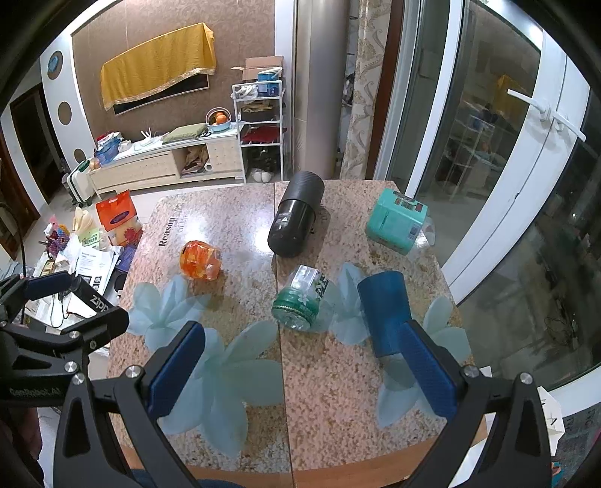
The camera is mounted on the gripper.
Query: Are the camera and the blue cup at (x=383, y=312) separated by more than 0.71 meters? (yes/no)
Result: no
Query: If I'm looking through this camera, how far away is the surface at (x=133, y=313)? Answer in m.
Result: 0.333 meters
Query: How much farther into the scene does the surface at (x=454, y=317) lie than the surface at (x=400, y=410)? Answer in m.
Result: 0.089 meters
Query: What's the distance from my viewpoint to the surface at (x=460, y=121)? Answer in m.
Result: 1.272 meters
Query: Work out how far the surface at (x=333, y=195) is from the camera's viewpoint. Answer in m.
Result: 0.530 meters
